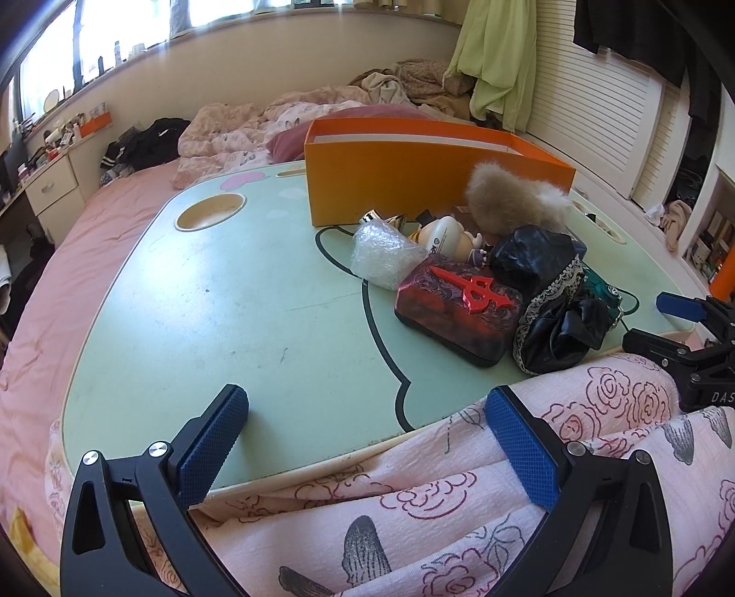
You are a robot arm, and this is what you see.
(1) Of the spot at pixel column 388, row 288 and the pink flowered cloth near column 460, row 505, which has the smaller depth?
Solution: Between the spot at pixel column 388, row 288 and the pink flowered cloth near column 460, row 505, the one that comes first in depth is the pink flowered cloth near column 460, row 505.
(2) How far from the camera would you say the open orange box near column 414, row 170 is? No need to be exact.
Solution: In camera coordinates, the open orange box near column 414, row 170 has a depth of 185 mm.
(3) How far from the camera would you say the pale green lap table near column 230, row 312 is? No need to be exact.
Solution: The camera depth at the pale green lap table near column 230, row 312 is 151 mm.
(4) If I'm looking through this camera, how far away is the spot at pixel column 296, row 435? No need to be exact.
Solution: The range from the camera to the spot at pixel column 296, row 435 is 105 mm.
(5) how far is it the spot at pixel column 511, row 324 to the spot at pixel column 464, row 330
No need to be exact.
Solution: From the spot at pixel column 511, row 324 to the spot at pixel column 464, row 330 it is 22 mm.
